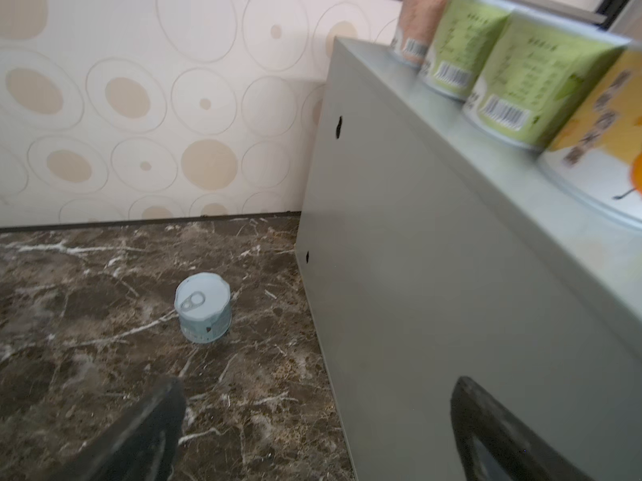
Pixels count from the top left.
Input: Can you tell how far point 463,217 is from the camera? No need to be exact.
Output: 16 cm.
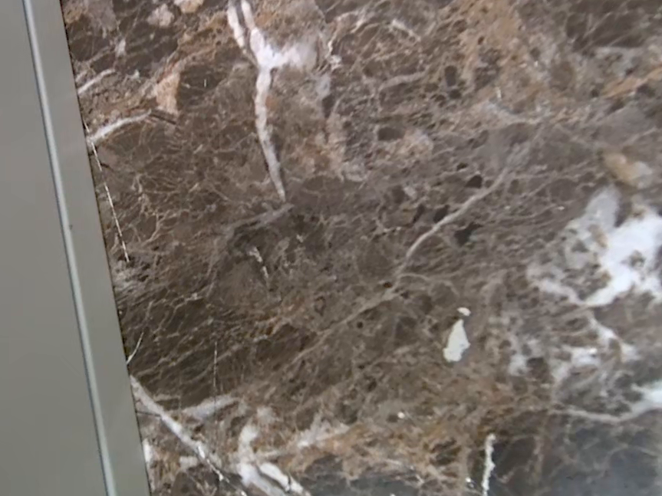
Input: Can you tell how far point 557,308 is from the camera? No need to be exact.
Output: 15 cm.
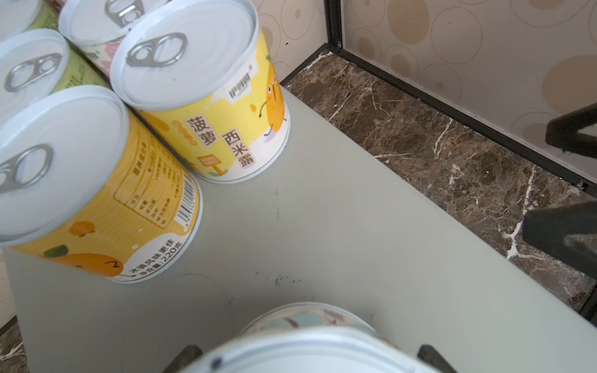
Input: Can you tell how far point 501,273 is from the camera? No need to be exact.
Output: 11 cm.
